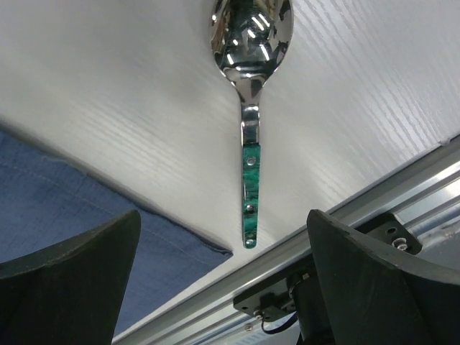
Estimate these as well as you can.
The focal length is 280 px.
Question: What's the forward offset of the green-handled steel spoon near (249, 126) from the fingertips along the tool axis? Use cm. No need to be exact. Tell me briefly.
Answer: About 6 cm, forward only.

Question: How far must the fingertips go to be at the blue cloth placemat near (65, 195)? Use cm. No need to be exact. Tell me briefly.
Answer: Estimated at 13 cm.

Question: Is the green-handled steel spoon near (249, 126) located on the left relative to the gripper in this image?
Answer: No

